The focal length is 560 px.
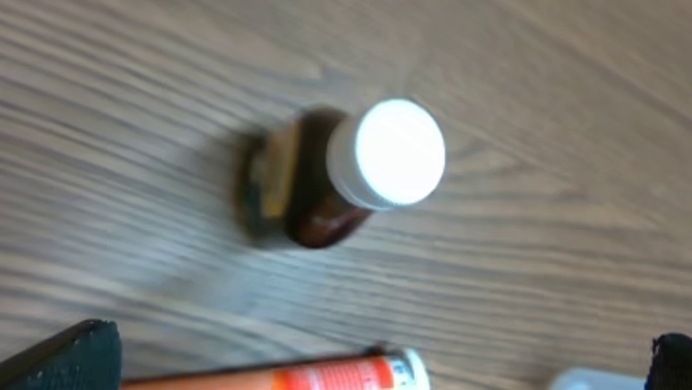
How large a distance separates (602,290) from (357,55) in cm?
20.6

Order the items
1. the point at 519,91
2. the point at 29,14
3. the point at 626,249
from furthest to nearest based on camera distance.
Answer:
the point at 626,249 > the point at 519,91 > the point at 29,14

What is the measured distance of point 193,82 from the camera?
9.62 inches

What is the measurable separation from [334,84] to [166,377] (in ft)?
0.490

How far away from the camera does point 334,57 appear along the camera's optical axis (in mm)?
274

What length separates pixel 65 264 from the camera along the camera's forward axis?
21.8 centimetres

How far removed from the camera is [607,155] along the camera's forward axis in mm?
346

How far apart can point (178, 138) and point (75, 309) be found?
0.076m

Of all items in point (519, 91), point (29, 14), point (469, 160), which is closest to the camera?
point (29, 14)

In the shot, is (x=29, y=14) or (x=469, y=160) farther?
(x=469, y=160)

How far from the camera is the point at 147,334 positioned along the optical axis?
0.227m

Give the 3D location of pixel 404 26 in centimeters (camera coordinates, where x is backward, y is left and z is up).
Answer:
(-29.3, -3.2, 9.1)

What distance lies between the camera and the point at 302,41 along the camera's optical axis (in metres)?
0.268

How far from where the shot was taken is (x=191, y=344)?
0.767ft

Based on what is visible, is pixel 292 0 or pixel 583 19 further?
pixel 583 19

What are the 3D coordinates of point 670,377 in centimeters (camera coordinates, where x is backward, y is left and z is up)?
(-8.7, -5.2, -2.9)

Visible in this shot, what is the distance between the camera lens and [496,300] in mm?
299

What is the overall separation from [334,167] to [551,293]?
0.209 m

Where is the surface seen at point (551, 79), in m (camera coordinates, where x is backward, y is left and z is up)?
(-0.334, -0.128, 0.072)

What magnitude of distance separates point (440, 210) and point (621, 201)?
0.141 metres

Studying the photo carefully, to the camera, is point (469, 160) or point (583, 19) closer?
point (469, 160)

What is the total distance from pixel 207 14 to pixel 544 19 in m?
0.210

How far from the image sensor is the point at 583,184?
335mm
